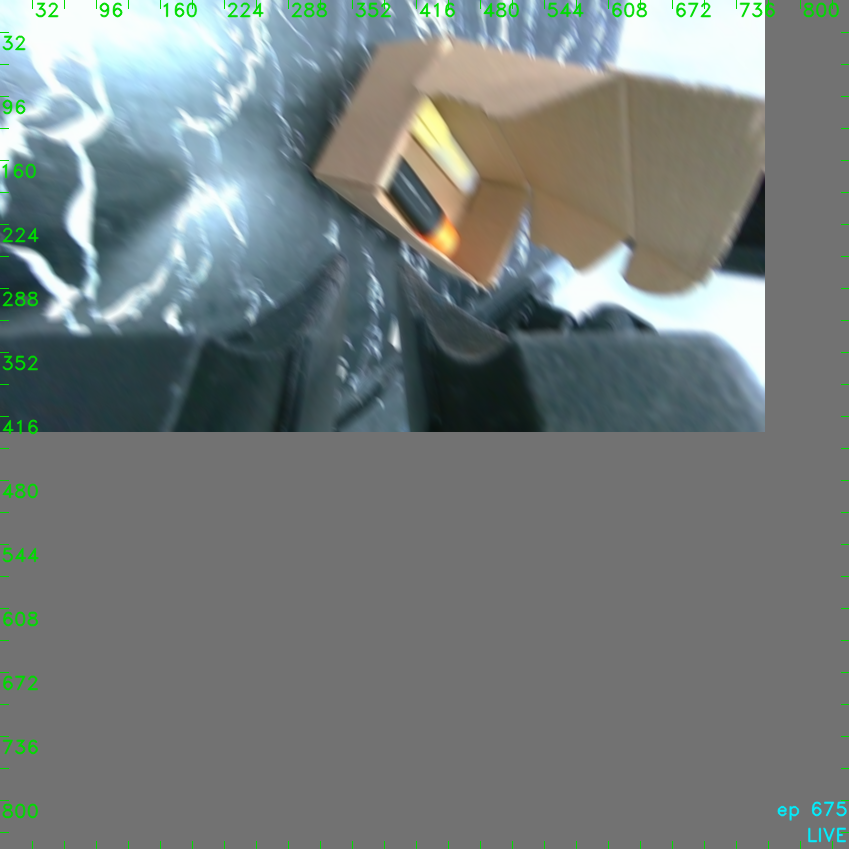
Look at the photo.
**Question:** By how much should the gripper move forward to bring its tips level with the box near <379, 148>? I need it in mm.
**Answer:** About 72 millimeters.

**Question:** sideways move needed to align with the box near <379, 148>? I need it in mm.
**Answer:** Right: 4 millimeters.

